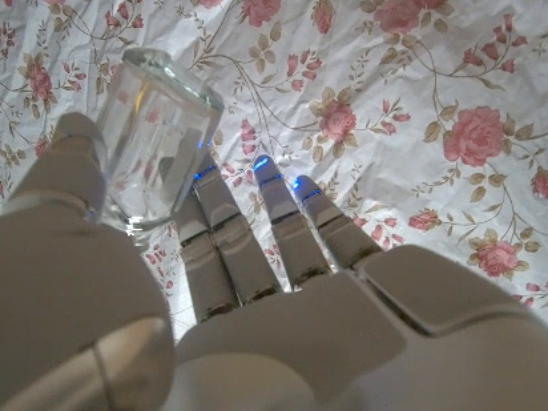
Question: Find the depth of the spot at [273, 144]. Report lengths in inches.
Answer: 20.3

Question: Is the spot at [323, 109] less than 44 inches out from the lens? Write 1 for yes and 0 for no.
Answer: 1

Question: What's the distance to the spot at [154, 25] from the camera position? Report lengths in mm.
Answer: 508

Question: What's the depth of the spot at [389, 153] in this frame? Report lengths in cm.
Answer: 48.7

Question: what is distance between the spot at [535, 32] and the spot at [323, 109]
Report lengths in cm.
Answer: 30.1

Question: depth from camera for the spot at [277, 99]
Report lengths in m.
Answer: 0.497

